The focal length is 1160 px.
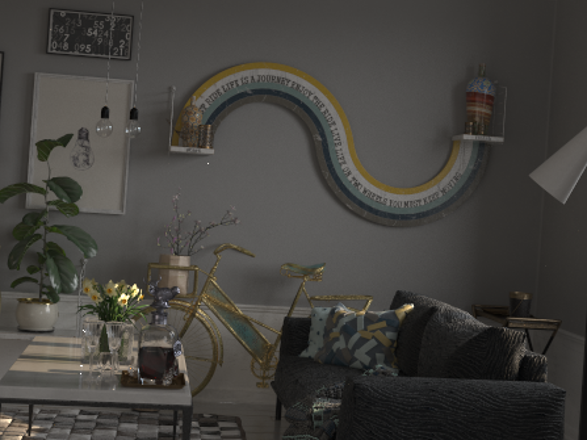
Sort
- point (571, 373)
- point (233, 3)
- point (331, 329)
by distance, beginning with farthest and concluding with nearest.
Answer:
point (233, 3) > point (571, 373) > point (331, 329)

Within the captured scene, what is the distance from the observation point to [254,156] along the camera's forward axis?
7068mm

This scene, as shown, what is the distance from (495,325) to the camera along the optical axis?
7.27m

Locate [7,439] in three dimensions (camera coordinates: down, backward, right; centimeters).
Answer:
(104, -562, -136)

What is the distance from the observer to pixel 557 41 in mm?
7205

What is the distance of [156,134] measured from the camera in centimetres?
700

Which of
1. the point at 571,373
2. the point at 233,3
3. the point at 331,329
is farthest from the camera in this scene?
the point at 233,3

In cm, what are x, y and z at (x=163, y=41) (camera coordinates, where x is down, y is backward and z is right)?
(-107, -698, -78)

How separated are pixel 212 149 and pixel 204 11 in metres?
0.88

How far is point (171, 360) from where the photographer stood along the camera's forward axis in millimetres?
4460

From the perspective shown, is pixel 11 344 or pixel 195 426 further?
pixel 11 344

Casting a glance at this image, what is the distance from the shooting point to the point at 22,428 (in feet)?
19.3

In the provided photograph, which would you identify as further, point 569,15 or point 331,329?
point 569,15

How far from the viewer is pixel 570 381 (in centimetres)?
662

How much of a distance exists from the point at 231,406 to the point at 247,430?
0.68 m

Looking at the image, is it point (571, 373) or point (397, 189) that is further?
point (397, 189)

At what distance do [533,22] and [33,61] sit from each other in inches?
121

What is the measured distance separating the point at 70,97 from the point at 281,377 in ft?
7.08

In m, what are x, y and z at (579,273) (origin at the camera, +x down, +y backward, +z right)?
(0.31, -6.59, 1.63)

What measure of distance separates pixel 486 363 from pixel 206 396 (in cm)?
268

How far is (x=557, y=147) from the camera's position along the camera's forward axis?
7.09 m

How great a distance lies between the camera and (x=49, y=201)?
679cm

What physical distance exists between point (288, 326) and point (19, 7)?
97.0 inches
